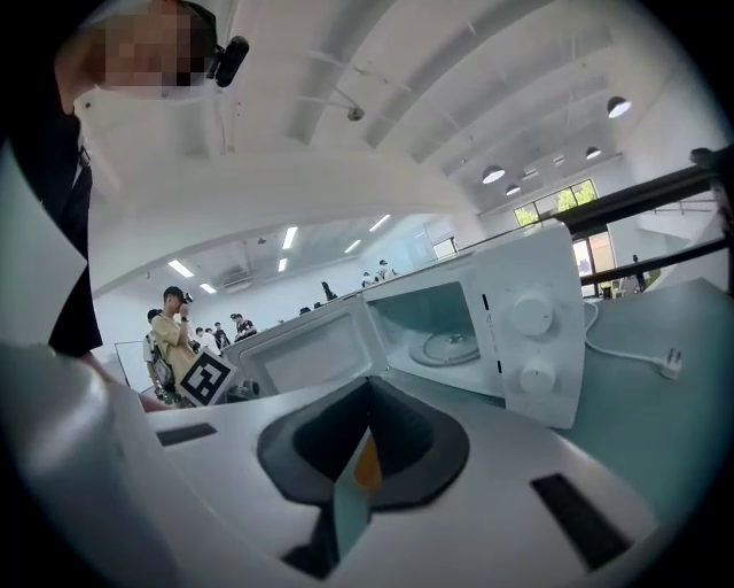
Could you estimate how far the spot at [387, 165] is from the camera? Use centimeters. The depth is 318.8 centimeters.
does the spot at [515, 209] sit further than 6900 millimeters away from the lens Nope.
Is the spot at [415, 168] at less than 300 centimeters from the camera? Nope.
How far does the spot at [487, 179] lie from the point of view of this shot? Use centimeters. Maybe 274.9 centimeters.
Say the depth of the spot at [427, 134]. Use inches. 115.6 inches.
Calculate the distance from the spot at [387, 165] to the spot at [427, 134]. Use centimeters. Roughly 123.3 centimeters.
